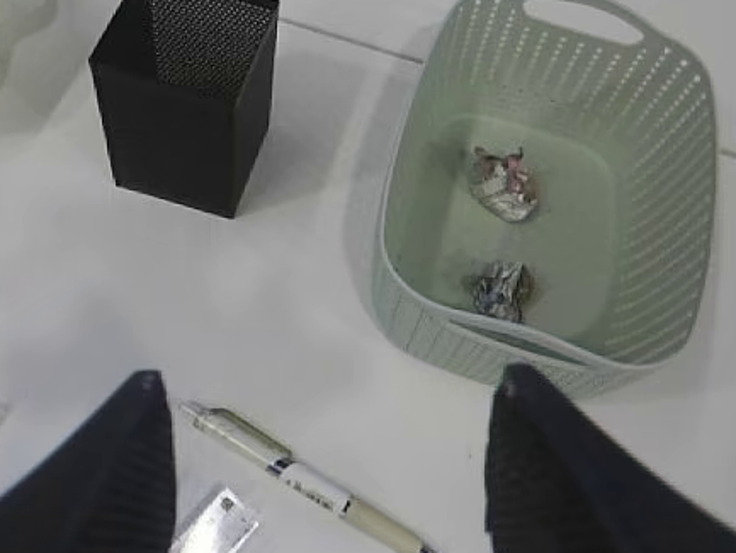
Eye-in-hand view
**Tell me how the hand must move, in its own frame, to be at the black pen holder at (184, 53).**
0.074 metres to the left / 0.039 metres down / 0.372 metres forward

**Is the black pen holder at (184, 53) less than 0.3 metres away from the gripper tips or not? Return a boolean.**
false

